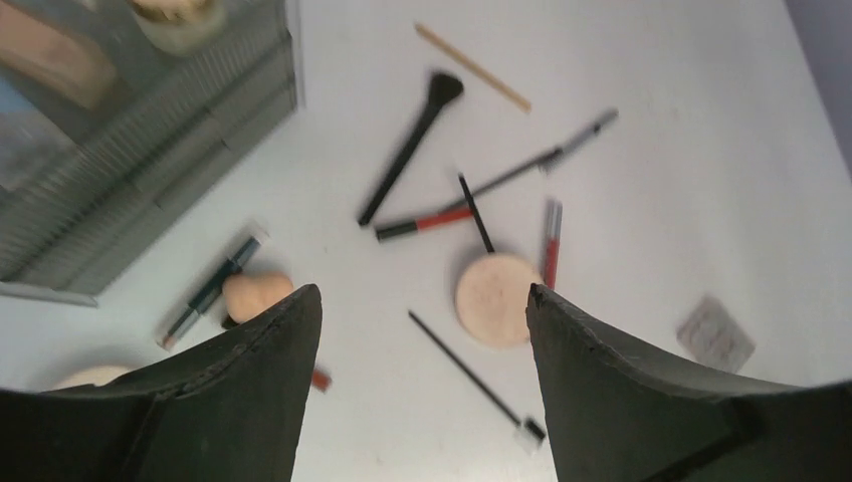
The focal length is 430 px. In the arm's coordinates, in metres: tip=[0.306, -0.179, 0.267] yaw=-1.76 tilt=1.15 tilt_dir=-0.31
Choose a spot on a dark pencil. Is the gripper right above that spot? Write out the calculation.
Dark pencil: at (468, 198)
Spot straight below the gripper: (358, 331)
Error right in the image ≈ 0.101 m
Error up in the image ≈ 0.127 m
Image right, in the arm's axes = (cos(yaw), sin(yaw)) = (cos(-1.76), sin(-1.76)) = (-0.188, -0.982)
Image up, in the arm's axes = (-sin(yaw), cos(yaw)) = (0.982, -0.188)
Move = error right × image right + error up × image up = 0.101 × (-0.188, -0.982) + 0.127 × (0.982, -0.188) = (0.106, -0.123) m
New position = tip + move = (0.306, -0.179) + (0.106, -0.123) = (0.412, -0.302) m
Distance to move = √(0.106² + (-0.123)²) = 0.162 m
Lined up (within 0.02 m)? 0.162 ≥ 0.02, so no
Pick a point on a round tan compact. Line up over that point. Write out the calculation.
Round tan compact: at (492, 290)
Spot straight below the gripper: (358, 331)
Error right in the image ≈ 0.121 m
Error up in the image ≈ 0.037 m
Image right, in the arm's axes = (cos(yaw), sin(yaw)) = (cos(-1.76), sin(-1.76)) = (-0.188, -0.982)
Image up, in the arm's axes = (-sin(yaw), cos(yaw)) = (0.982, -0.188)
Move = error right × image right + error up × image up = 0.121 × (-0.188, -0.982) + 0.037 × (0.982, -0.188) = (0.014, -0.126) m
New position = tip + move = (0.306, -0.179) + (0.014, -0.126) = (0.320, -0.305) m
Distance to move = √(0.014² + (-0.126)²) = 0.127 m
Lined up before moving (within 0.02 m)? 0.127 ≥ 0.02, so no
